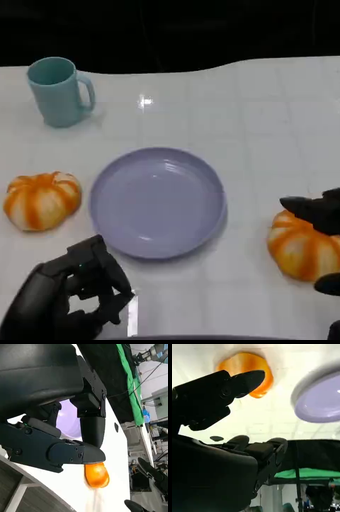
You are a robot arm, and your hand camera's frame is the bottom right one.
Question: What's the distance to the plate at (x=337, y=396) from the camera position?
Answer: Around 12.4 inches.

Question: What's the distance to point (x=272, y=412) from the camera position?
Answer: Around 15.3 inches.

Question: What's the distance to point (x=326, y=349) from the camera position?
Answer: Around 8.3 inches.

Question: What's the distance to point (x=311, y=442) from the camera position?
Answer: Around 35.4 inches.

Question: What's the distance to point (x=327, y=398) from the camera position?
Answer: Around 12.5 inches.

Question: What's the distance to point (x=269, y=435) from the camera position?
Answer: Around 21.8 inches.

